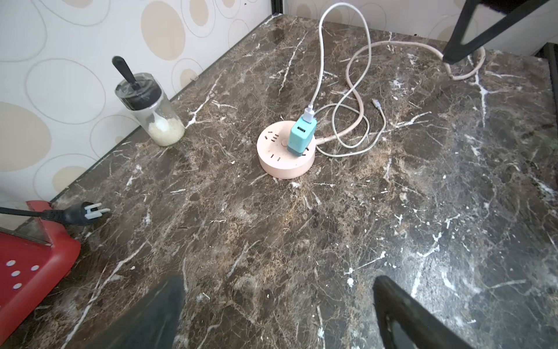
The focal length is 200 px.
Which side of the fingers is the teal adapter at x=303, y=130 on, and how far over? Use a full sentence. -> The left/right displacement of the teal adapter at x=303, y=130 relative to the tool tip is 4 cm right.
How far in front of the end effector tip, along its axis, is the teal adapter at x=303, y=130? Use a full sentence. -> The teal adapter at x=303, y=130 lies ahead of the gripper tips, along the gripper axis, by 21 cm.
